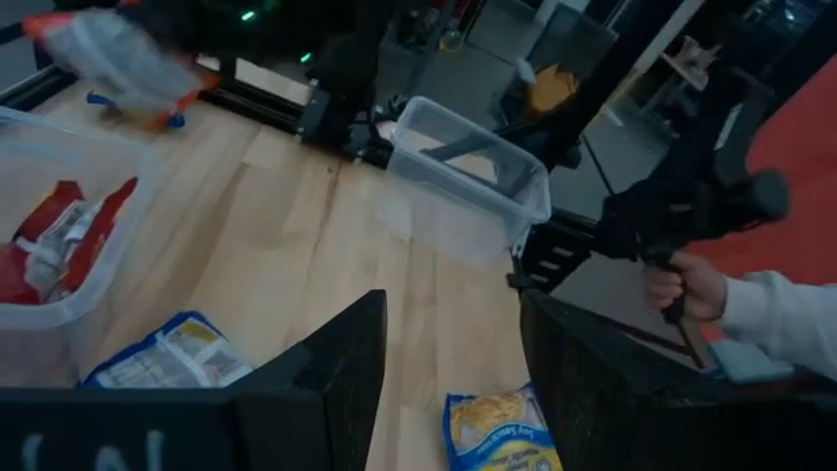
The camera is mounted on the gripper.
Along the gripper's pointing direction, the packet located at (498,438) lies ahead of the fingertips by 26.7 centimeters.
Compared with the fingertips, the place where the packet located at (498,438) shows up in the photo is lower.
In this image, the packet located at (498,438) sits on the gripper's right.
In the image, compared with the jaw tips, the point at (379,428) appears lower.
